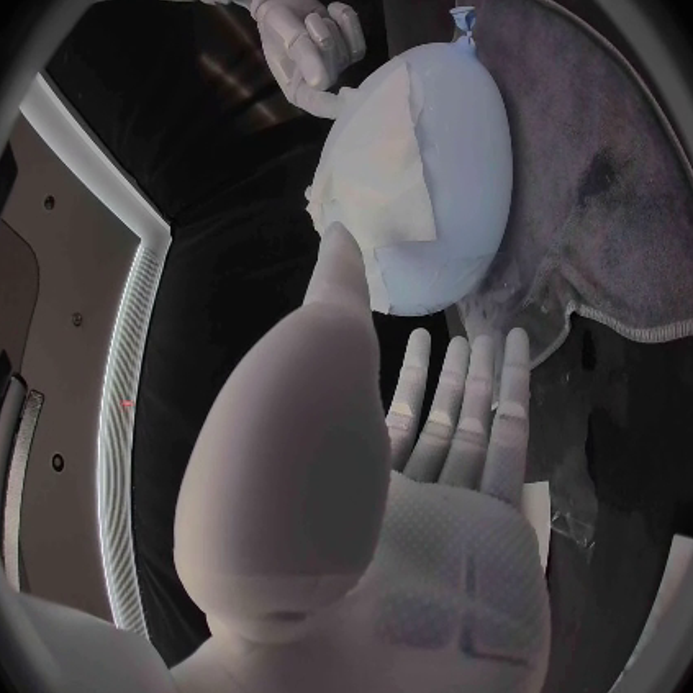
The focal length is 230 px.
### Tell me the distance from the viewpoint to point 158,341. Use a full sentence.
Point 158,341 appears at a camera distance of 1088 mm.

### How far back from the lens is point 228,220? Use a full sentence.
Along the camera's viewing axis, point 228,220 is 1114 mm out.

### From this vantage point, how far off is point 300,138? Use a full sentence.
The camera is separated from point 300,138 by 981 mm.

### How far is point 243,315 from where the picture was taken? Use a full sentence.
From the lens, point 243,315 is about 929 mm away.

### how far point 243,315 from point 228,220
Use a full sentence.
From point 243,315 to point 228,220 it is 553 mm.

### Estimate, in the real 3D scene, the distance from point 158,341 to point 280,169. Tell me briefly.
Straight-line distance, point 158,341 to point 280,169: 1084 mm.

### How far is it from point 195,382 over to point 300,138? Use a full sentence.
The Euclidean distance from point 195,382 to point 300,138 measures 1123 mm.

